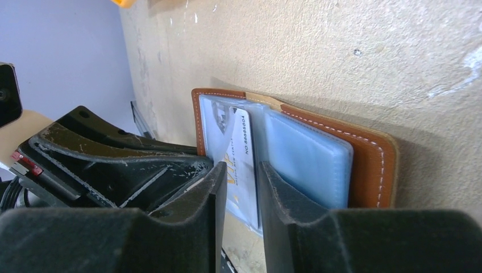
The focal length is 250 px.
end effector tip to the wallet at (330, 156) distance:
7 centimeters.
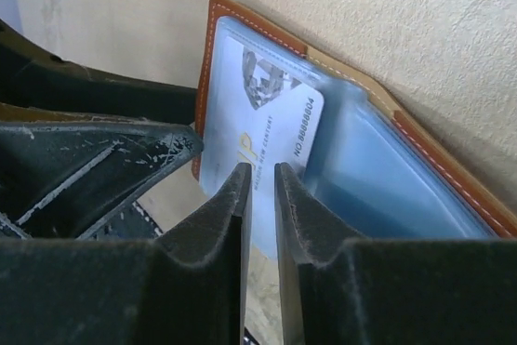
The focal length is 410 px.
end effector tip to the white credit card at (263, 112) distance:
2 centimeters.
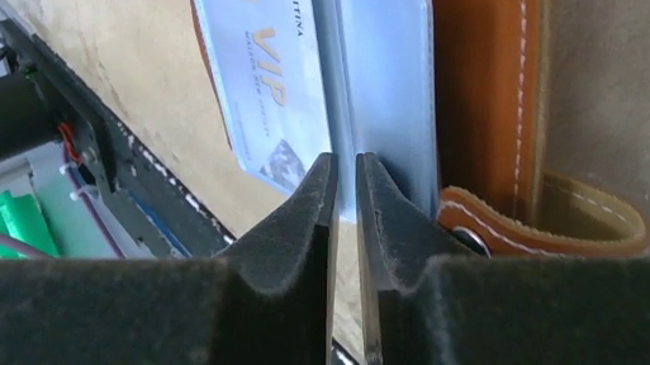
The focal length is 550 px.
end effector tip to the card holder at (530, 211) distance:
6 centimeters.
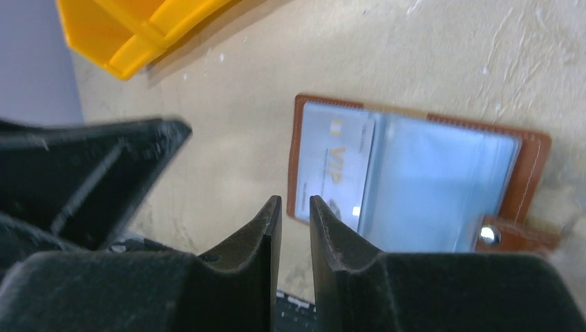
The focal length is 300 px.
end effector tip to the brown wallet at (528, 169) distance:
11 centimeters.
